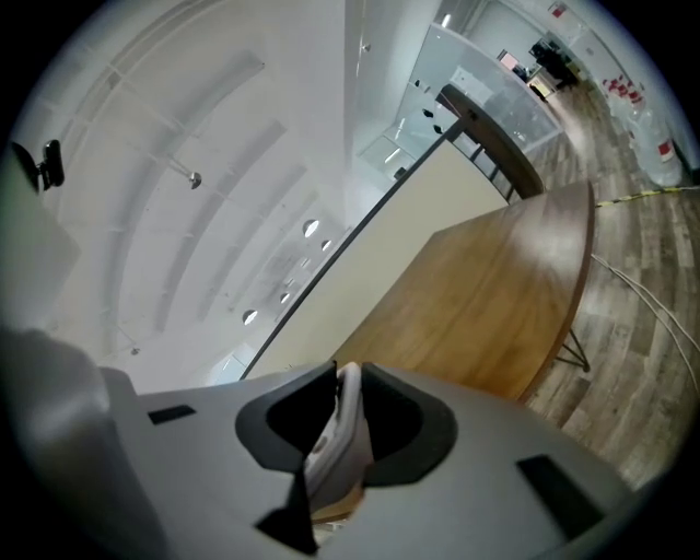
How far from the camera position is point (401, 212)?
0.668 meters

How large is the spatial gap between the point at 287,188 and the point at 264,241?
4.809 ft

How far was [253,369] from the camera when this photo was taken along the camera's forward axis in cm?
69.4

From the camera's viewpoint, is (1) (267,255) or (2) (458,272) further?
(1) (267,255)

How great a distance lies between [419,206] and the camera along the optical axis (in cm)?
67.0

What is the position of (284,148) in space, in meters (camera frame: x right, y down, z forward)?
(-1.323, -2.597, 2.658)

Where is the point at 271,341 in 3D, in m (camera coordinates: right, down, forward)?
(-0.365, 0.291, 0.687)

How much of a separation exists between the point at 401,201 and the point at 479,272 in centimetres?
50.2

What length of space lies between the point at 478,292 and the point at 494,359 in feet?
0.444

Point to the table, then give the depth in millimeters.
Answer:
(493,306), 204 millimeters

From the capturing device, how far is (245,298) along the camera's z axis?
4.589 metres

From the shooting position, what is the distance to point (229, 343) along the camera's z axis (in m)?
4.715

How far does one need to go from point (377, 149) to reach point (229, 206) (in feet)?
10.823

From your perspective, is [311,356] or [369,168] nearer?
[311,356]

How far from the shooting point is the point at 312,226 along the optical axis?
3.843 m

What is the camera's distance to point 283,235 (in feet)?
14.672

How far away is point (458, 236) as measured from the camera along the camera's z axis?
0.456 meters

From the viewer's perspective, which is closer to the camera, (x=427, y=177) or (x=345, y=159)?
(x=427, y=177)
